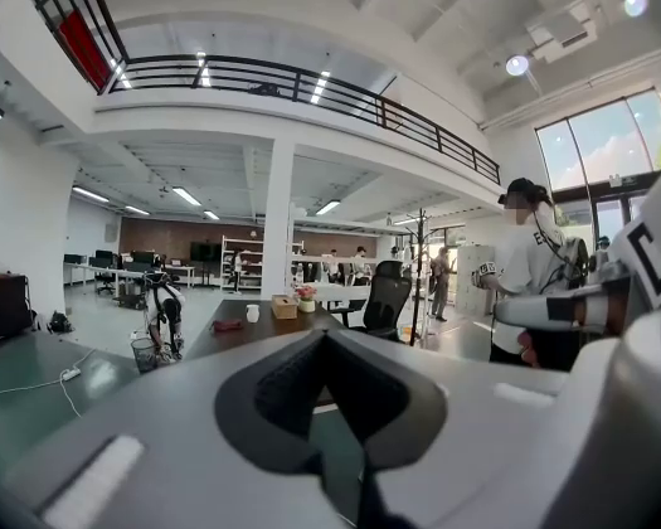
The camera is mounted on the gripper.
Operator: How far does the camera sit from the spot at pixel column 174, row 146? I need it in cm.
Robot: roughly 175.7 cm
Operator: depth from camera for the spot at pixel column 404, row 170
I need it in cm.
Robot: roughly 211.5 cm
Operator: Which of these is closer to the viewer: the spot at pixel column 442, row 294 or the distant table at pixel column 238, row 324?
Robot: the distant table at pixel column 238, row 324
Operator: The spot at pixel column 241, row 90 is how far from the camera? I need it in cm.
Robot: roughly 152.3 cm
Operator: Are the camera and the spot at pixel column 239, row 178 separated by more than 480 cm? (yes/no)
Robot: no
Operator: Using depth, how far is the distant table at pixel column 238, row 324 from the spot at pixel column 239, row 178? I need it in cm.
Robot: roughly 299.6 cm
